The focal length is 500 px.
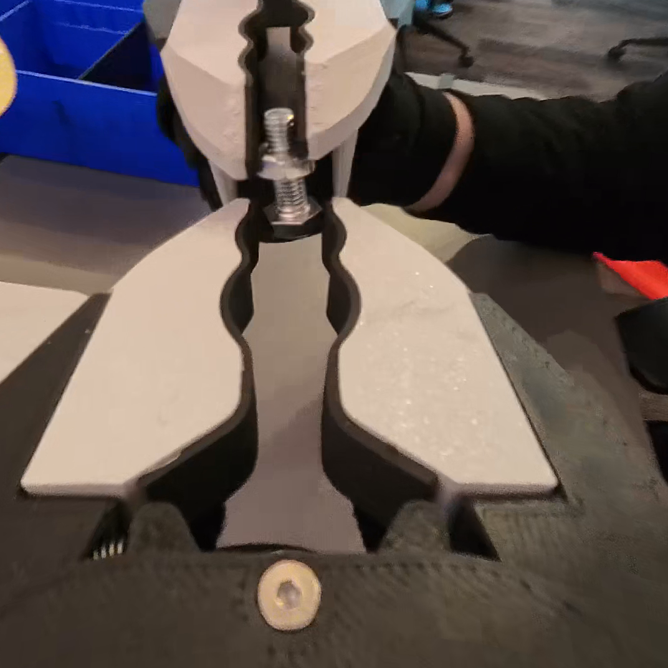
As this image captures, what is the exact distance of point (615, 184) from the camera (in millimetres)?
360

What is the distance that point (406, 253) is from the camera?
0.342 feet

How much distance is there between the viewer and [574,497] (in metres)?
0.069

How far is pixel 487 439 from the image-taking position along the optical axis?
74 millimetres

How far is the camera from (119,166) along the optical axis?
438mm

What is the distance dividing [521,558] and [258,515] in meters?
0.263

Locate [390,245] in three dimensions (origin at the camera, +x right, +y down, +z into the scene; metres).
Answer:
(0.012, -0.020, 0.106)

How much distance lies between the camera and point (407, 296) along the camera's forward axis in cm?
9.4

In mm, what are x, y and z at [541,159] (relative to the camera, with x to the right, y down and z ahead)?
(142, -126, 343)

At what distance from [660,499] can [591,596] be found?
1.7cm

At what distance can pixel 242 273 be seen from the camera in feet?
0.319

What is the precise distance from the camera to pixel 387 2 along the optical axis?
0.460ft

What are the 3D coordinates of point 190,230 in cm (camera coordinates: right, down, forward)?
(-3.2, -2.4, 10.7)

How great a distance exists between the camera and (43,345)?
0.080 meters
